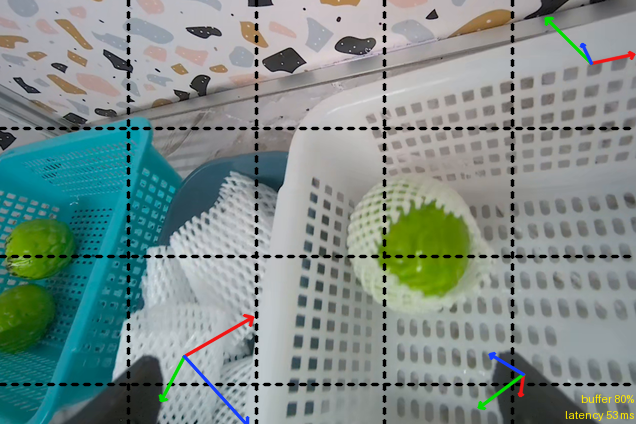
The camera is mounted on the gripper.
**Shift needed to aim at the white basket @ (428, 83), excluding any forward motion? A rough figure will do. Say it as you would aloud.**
Right fifty-eight millimetres, up forty-four millimetres

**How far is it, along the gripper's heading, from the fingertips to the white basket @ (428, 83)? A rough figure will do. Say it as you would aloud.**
One hundred forty-six millimetres

